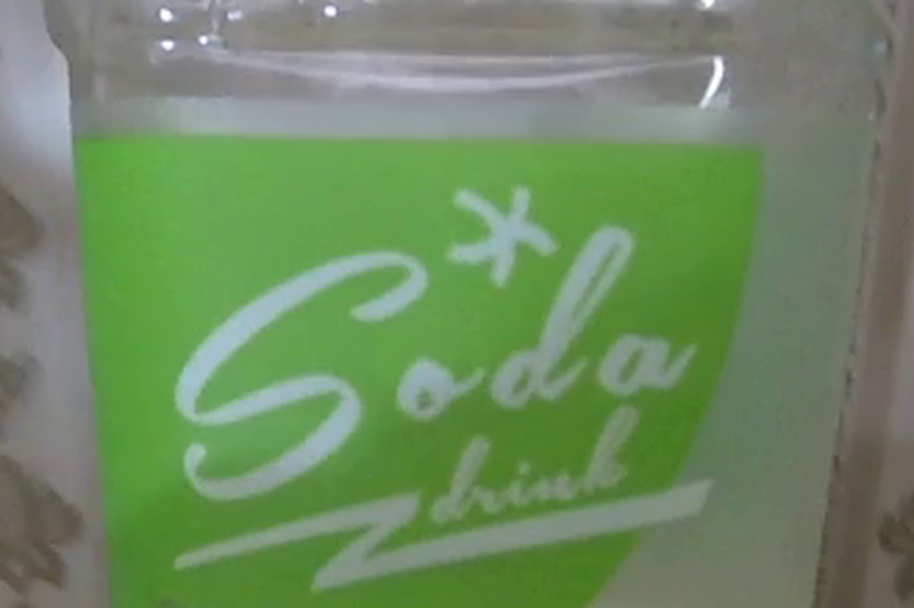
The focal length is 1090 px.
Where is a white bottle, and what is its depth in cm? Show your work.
Location: (462, 23)
Edge pixels: (93, 344), (845, 344)
Apparent size = 845 - 93 = 752 px
Real size ≈ 4.3 cm
Distance from the camera = focal length · real size / apparent size = 1090 · 4.3 / 752 = 6.2 cm
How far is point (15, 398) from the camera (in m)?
0.472
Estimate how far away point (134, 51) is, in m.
0.063
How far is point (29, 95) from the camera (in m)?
0.426
